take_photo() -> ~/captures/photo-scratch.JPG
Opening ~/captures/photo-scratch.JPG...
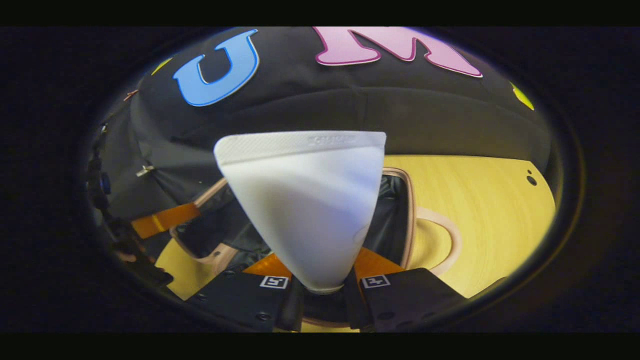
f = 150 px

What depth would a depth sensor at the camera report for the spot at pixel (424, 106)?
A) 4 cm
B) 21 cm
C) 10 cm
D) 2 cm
B
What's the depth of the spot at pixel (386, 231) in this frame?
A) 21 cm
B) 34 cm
A
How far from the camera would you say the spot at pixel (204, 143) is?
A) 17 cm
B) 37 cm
B
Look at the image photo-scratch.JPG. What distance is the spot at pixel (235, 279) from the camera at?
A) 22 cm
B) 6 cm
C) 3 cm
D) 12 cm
B
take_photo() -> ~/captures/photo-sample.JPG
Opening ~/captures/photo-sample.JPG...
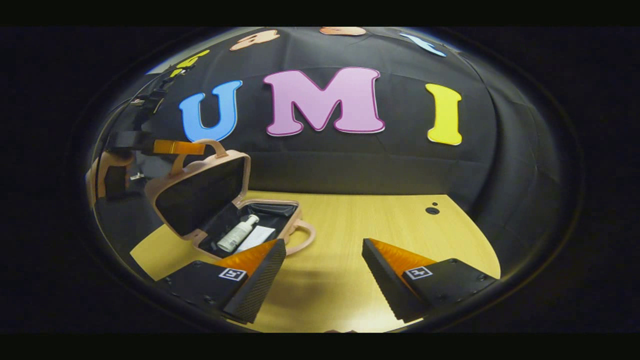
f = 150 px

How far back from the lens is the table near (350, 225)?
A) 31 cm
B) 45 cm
B
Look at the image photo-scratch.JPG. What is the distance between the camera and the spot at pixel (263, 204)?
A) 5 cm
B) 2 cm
A
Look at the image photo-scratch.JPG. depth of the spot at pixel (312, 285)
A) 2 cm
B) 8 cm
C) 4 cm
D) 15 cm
B
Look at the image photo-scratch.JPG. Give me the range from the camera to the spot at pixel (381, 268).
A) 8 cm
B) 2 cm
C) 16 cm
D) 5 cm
A
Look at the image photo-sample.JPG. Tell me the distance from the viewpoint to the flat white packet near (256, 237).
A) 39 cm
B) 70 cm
A
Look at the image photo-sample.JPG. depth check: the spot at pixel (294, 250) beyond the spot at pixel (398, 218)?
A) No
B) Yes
A
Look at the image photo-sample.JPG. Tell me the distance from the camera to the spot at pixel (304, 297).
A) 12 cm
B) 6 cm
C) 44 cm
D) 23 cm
D
